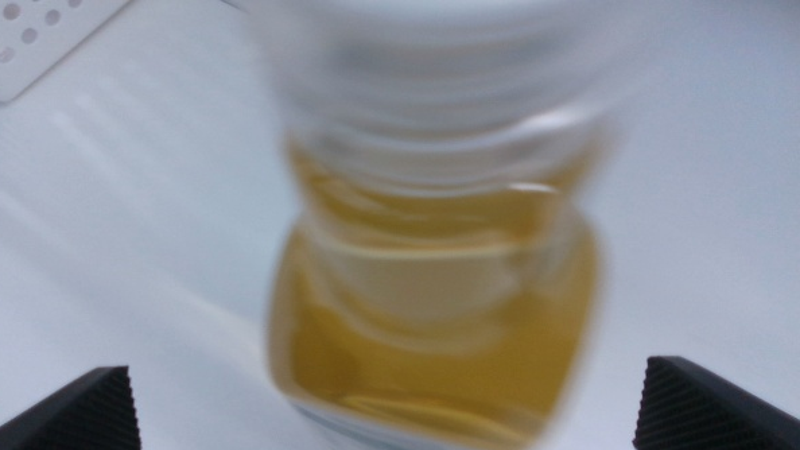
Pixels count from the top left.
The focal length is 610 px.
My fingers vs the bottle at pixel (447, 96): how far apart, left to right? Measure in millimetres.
33mm right, roughly.

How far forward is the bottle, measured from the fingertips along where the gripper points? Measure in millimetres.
Still 210mm.

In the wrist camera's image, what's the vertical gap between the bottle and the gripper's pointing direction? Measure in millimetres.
Looks like 37mm up.

